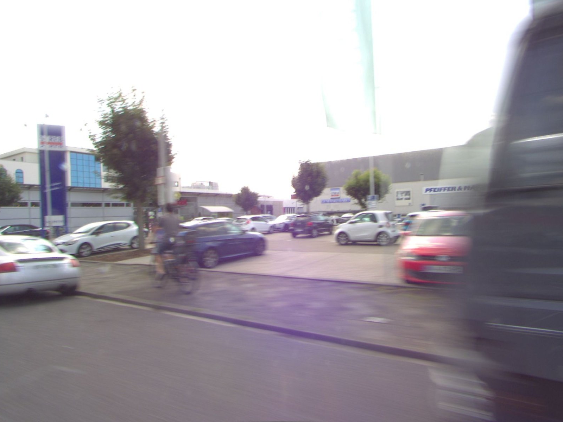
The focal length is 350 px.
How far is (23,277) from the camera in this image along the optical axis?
6656mm

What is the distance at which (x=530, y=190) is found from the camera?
1.58 meters

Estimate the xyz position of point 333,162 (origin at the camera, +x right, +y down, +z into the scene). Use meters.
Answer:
(10.24, -9.24, 68.53)

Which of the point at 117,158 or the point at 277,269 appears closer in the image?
the point at 277,269

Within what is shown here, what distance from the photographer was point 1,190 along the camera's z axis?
24.4 metres

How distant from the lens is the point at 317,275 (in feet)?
28.3

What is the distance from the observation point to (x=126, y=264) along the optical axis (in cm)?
1135

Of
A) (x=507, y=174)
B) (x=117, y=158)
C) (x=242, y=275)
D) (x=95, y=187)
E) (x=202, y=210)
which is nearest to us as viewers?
(x=507, y=174)

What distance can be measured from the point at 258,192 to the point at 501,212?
169 feet

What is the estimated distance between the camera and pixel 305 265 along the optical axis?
1027 cm

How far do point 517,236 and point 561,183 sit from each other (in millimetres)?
287

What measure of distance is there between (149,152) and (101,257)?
185 inches

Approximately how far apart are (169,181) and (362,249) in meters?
7.97

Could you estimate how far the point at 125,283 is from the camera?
8312 mm

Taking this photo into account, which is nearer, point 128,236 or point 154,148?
point 154,148

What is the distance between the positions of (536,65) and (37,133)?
19.6 meters

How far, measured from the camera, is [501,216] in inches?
64.1

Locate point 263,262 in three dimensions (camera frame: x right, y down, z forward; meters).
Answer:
(-0.59, 1.61, 11.09)

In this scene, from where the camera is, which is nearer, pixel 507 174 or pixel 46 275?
pixel 507 174

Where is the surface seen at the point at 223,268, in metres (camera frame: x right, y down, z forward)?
(-1.72, 1.66, 10.29)

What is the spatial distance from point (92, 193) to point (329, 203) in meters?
43.0

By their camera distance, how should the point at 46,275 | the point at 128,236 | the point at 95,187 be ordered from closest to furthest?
the point at 46,275 < the point at 128,236 < the point at 95,187

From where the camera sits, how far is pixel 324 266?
9881 millimetres
